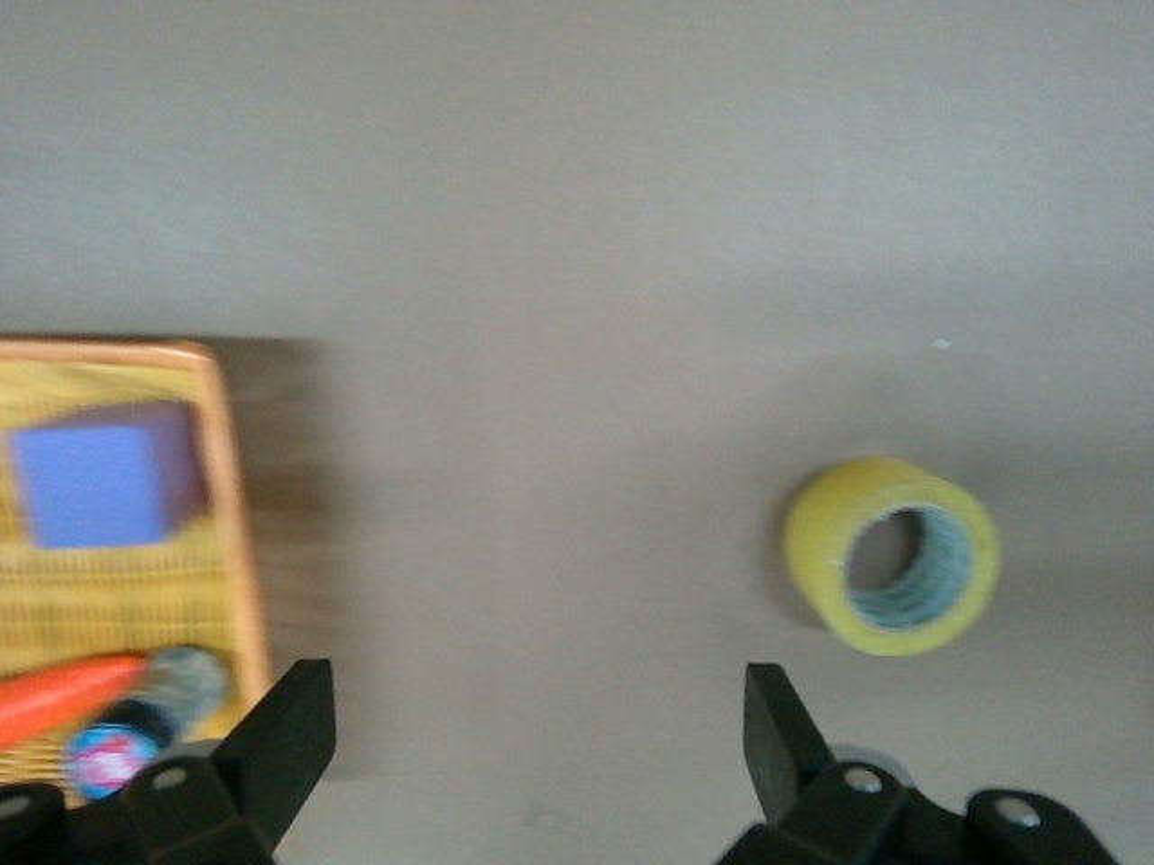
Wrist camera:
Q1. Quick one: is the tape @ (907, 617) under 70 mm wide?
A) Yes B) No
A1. B

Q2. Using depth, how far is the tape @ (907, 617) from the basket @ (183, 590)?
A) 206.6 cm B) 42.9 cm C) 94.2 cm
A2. B

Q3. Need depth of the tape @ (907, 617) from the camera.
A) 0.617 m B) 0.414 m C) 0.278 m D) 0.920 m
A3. B

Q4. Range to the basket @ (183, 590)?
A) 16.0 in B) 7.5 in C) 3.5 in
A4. A

